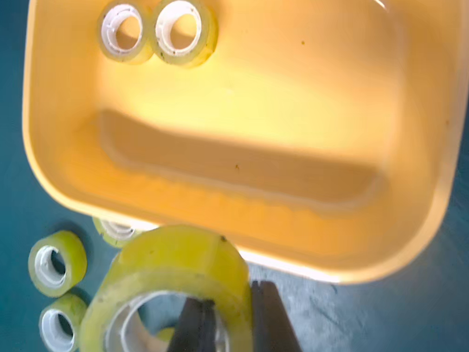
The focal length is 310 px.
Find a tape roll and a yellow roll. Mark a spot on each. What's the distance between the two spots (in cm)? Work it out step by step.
Tape roll: at (57, 275), depth ≈ 27.5 cm
Yellow roll: at (66, 310), depth ≈ 26.8 cm
Gap in the image plane ≈ 2.8 cm
Depth gap = 27.5 - 26.8 = 0.7 cm
Distance = √(gap in the image plane² + depth gap²) = √(2.8² + 0.7²) = 2.9 cm
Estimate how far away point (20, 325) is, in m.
0.306
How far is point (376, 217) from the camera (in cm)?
17.9
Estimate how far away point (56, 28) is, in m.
0.210
